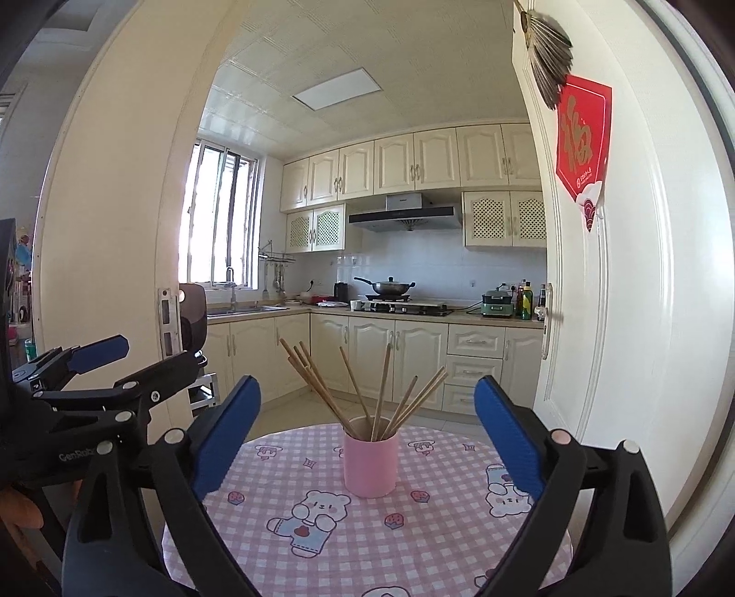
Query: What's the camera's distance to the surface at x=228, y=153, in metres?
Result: 2.203 m
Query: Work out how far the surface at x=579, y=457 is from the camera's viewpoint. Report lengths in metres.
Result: 0.053 m
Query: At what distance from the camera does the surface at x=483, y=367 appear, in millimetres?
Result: 1761 mm
